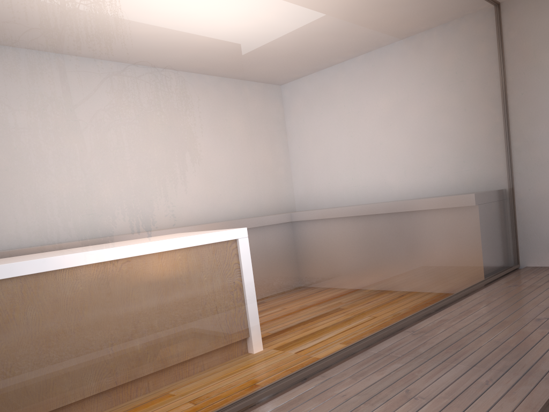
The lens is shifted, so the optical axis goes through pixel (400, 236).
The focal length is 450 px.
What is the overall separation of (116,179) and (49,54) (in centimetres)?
43

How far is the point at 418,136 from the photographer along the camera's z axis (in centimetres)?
307

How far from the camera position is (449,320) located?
287 cm

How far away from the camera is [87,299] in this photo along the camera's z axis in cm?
151

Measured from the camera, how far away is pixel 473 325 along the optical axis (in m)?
2.71

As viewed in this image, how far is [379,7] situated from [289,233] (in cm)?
155

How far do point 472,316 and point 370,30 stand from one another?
188cm

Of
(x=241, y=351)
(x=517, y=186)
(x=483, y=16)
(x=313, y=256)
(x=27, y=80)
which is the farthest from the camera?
(x=517, y=186)

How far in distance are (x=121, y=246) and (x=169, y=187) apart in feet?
0.91

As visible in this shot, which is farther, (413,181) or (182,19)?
(413,181)

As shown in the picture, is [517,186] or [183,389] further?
[517,186]

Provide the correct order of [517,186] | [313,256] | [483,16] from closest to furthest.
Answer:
1. [313,256]
2. [483,16]
3. [517,186]

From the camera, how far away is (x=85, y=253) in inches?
59.2

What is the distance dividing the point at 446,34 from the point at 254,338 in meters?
2.59

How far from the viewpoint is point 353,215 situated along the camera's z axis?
8.32 feet

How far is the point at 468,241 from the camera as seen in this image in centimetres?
359

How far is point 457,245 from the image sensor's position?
3.45 metres

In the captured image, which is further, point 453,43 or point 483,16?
point 483,16

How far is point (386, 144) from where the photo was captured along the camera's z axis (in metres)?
2.79

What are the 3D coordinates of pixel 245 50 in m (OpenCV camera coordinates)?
(-0.71, -0.83, 2.01)

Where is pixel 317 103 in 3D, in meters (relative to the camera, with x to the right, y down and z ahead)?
(-0.45, -0.69, 2.34)

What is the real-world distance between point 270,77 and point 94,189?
3.04 feet

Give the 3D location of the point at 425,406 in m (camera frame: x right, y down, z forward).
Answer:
(0.11, 0.67, 1.77)
